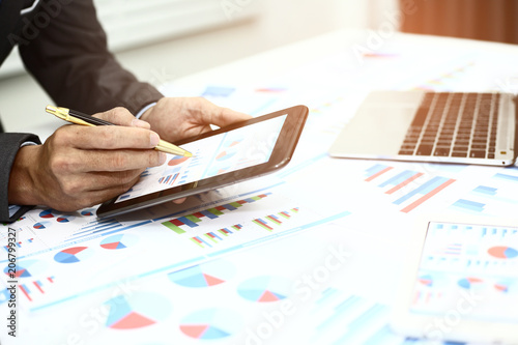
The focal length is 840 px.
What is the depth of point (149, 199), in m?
0.730
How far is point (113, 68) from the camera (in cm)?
107.0
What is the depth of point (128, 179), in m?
0.767
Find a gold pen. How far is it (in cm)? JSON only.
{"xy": [98, 121], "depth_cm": 74.6}
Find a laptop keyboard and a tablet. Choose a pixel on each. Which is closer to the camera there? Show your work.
Laptop keyboard: at (454, 125), depth: about 85.7 cm
Tablet: at (216, 160), depth: about 74.1 cm
Depths: 74.1 < 85.7
Closer: tablet
